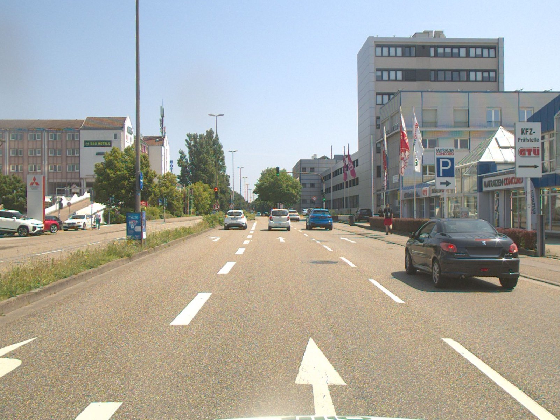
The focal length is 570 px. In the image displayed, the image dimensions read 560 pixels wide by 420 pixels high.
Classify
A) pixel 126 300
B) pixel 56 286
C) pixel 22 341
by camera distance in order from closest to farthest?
pixel 22 341, pixel 126 300, pixel 56 286

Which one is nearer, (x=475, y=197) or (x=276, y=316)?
(x=276, y=316)

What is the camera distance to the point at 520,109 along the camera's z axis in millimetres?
63665

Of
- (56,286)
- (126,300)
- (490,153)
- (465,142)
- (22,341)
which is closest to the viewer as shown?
(22,341)

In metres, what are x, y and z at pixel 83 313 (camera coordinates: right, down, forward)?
(-2.86, 1.43, 8.34)

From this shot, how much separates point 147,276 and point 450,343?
822 centimetres

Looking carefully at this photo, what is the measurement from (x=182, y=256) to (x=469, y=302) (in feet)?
36.1

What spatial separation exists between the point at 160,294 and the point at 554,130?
1000 inches

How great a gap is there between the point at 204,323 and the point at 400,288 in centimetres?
499

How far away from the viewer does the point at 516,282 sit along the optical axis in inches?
435

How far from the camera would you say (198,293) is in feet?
34.4

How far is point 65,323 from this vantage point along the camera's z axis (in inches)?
302

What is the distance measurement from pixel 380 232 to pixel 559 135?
39.2 feet

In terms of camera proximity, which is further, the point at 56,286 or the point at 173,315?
the point at 56,286

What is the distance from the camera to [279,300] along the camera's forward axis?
9619 mm

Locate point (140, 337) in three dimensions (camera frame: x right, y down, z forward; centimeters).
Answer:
(-168, 147, 686)

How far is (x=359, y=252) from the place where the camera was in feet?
68.6

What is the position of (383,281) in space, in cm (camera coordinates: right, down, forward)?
(227, 149, 1227)

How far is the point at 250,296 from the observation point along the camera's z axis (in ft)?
32.9

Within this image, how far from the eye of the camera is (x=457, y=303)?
9607mm

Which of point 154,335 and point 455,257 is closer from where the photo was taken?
point 154,335

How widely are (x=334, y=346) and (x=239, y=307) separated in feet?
9.03

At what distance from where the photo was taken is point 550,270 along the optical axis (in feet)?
46.0
